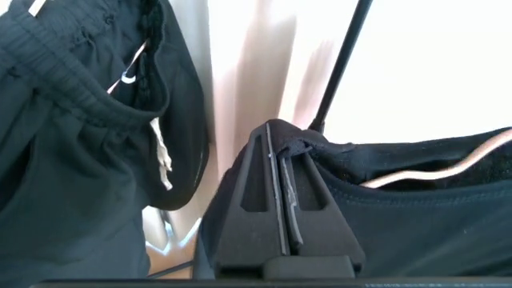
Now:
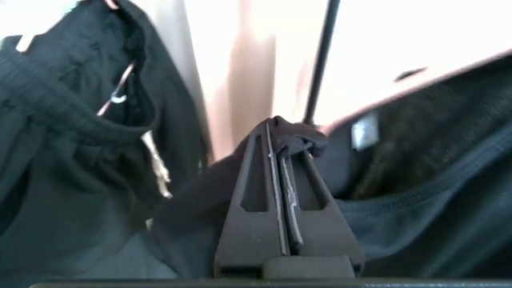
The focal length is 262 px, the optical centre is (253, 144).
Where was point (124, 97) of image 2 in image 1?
[134, 78]
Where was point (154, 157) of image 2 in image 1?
[160, 144]
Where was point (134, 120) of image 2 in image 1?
[141, 104]
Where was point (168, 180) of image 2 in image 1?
[170, 169]
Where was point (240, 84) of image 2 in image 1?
[251, 77]
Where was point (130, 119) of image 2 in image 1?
[137, 103]
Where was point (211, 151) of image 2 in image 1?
[214, 145]
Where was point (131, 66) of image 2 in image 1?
[144, 45]
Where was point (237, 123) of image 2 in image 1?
[242, 119]
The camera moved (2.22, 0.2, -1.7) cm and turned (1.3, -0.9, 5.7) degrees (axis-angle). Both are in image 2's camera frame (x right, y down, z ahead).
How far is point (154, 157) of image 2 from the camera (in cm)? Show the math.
Same point in image 1: (160, 144)
Lens distortion: small
Corrected for the turn = (160, 144) rotated by (-1.3, 0.9, -5.7) degrees = (165, 159)
Parallax in x = 165 - 154 = 11 px
Pixels from centre = 165 - 253 = -88 px
Depth = (focal length * move right - pixels from centre * move ahead) / parallax = (262 * 2.22 - (-88) * (-1.7)) / 11 = (581.64 - 149.6) / 11 = 432.04 / 11 = 39.3 cm
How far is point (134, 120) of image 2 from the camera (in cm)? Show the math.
Same point in image 1: (141, 104)
Lens distortion: small
Corrected for the turn = (141, 104) rotated by (-1.3, 0.9, -5.7) degrees = (143, 121)
Parallax in x = 143 - 134 = 9 px, too small to triangulate
Estimated depth: about 37.8 cm
